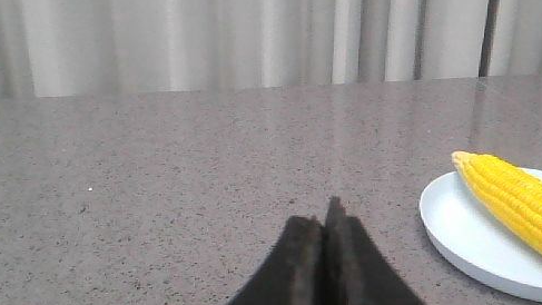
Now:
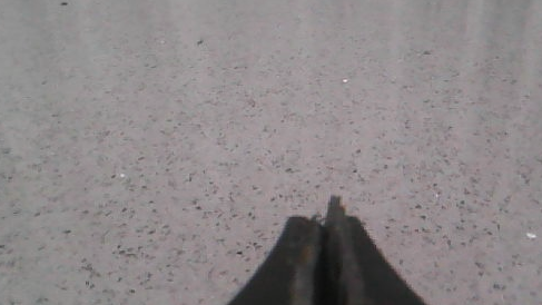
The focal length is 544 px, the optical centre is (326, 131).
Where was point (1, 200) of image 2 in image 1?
out of view
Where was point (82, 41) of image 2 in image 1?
out of view
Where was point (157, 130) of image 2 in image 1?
out of view
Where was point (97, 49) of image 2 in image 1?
out of view
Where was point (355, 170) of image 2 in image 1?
out of view
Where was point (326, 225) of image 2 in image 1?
on the gripper
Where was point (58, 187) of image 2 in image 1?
out of view
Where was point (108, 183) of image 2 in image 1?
out of view
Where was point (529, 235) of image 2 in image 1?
out of view
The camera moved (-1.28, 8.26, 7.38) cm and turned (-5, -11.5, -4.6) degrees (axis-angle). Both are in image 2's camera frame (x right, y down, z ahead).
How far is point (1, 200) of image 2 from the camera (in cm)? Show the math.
In image 1: out of view, so can't triangulate
Depth by eye ≈ 24.9 cm
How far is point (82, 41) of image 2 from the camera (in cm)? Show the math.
In image 1: out of view, so can't triangulate
Depth by eye ≈ 43.9 cm
